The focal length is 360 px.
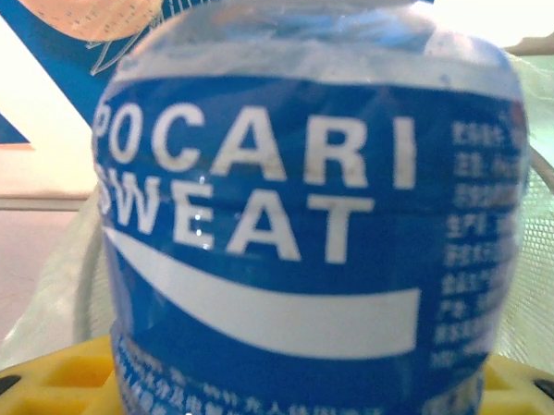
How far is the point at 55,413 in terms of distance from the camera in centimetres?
5.9

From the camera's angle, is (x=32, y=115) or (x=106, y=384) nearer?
(x=106, y=384)

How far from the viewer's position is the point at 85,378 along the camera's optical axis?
0.072 meters

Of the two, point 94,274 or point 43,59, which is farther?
point 43,59

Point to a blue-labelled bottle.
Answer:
(309, 217)

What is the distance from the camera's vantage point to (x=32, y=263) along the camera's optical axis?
22.36 inches

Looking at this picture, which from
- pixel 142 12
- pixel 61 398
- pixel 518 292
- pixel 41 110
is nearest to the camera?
pixel 61 398

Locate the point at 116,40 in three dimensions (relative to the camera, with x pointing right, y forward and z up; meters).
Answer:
(-0.164, 0.366, 0.172)

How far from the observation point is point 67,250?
0.676 feet

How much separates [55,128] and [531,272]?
55.8cm

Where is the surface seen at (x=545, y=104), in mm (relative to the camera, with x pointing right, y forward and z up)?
(148, 202, 57)

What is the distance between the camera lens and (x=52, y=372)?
0.065 metres

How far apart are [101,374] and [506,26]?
377 mm

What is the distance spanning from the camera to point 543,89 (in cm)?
20.3

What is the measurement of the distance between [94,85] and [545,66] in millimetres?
453

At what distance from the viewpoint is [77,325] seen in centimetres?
18.0

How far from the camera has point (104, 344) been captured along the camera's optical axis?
0.075 meters

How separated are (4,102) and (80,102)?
115 mm
